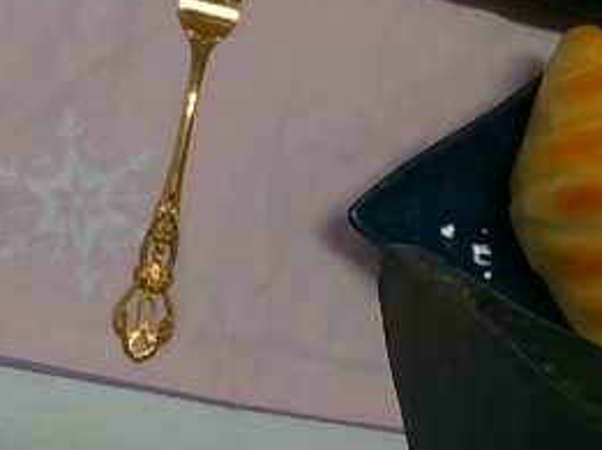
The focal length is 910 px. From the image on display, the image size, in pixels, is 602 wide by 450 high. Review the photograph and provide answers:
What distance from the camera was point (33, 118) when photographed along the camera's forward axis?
14.15 inches

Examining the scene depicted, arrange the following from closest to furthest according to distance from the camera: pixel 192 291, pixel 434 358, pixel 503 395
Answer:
1. pixel 503 395
2. pixel 434 358
3. pixel 192 291

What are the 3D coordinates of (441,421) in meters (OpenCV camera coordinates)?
(0.018, 0.026, 0.126)

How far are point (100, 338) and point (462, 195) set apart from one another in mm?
161

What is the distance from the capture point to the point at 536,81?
404 millimetres

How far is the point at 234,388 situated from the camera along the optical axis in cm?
38.1

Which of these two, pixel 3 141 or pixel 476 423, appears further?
pixel 3 141

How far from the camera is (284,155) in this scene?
0.393m

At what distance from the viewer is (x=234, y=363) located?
15.02 inches

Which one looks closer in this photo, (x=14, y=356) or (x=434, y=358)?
(x=434, y=358)

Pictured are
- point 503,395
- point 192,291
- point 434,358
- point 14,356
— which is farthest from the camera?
point 192,291

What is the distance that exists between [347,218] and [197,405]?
4.01 inches

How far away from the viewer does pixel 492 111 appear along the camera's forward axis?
0.397 meters

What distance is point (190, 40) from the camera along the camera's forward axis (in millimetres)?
381

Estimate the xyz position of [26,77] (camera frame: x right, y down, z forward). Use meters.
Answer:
(-0.113, -0.061, 0.359)

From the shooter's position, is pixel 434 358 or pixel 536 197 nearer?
pixel 434 358

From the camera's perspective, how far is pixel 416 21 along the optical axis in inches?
16.35

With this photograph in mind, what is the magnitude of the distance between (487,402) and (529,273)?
30.7 cm

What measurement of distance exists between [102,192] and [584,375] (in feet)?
0.966

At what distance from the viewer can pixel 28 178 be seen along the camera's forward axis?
0.358 m

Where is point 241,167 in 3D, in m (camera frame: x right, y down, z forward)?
(-0.026, -0.025, 0.386)

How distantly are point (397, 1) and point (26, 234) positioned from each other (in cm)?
19.5

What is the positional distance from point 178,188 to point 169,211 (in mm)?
10
